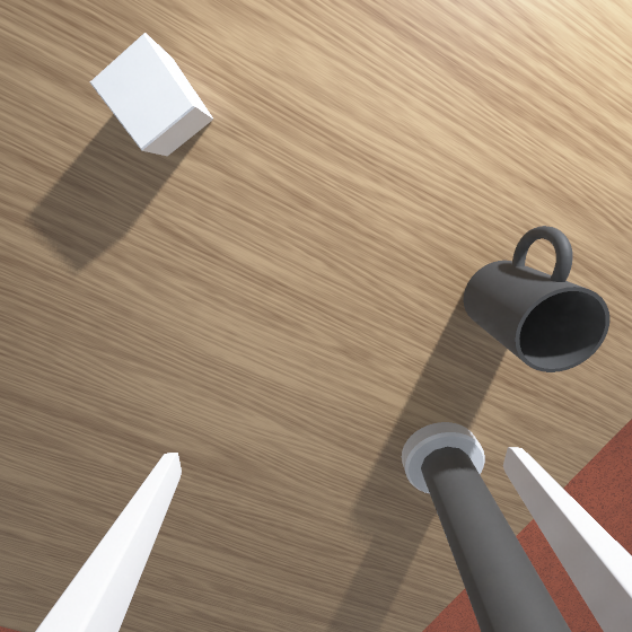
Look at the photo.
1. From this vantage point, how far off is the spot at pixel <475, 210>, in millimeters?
about 312 mm
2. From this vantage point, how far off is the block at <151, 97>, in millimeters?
about 235 mm
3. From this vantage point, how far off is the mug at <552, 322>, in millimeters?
about 305 mm
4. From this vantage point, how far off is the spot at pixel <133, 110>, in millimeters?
about 237 mm
